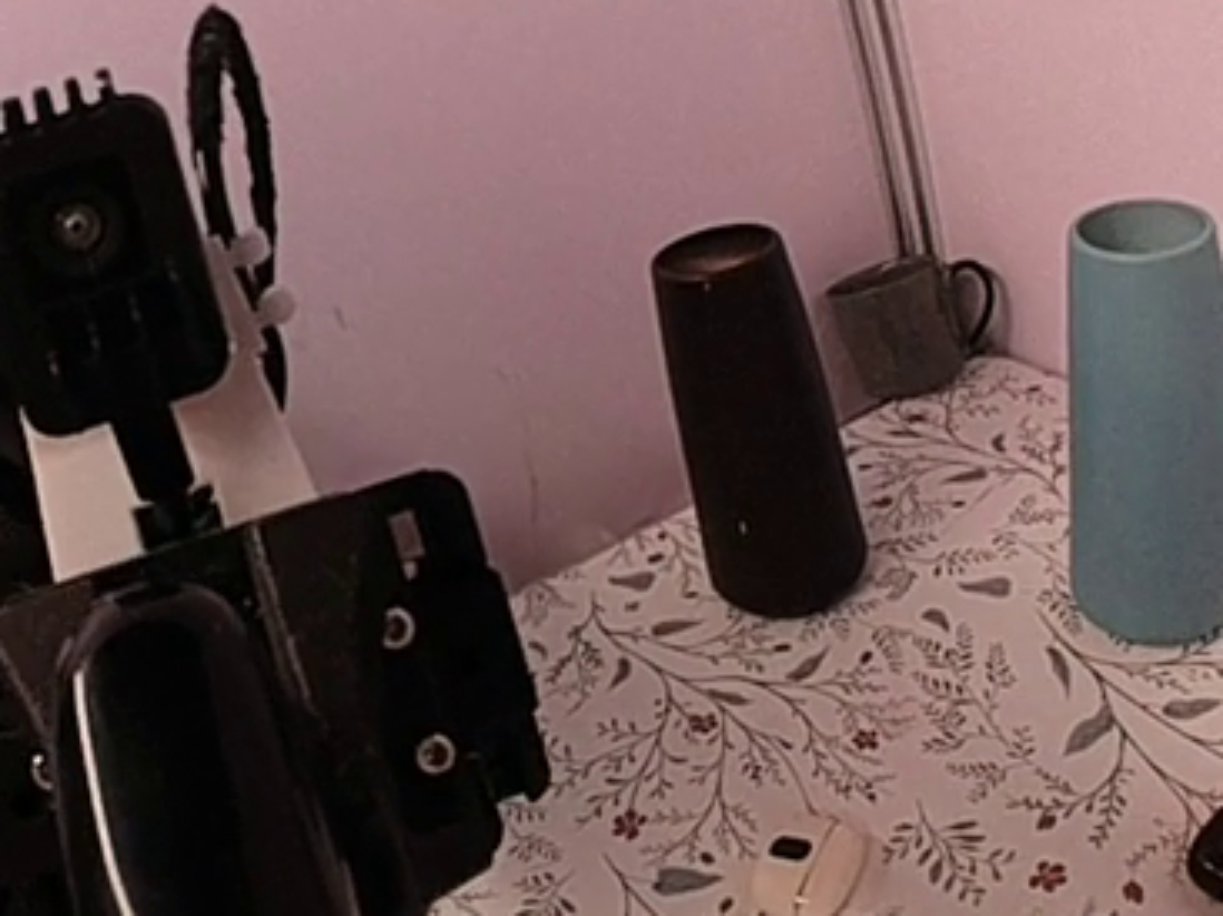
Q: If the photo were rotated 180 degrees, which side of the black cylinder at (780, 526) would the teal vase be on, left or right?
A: left
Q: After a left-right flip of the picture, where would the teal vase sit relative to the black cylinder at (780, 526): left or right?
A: left
